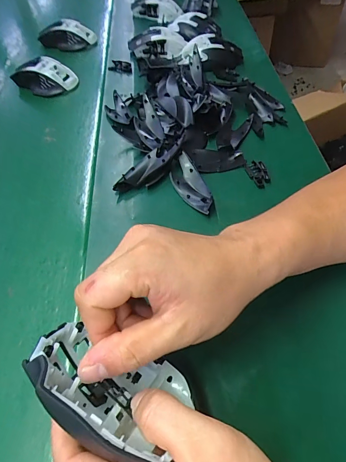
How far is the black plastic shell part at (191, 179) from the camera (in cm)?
38.5
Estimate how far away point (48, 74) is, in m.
0.523
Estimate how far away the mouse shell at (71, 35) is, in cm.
63.3
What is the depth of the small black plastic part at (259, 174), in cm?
40.8
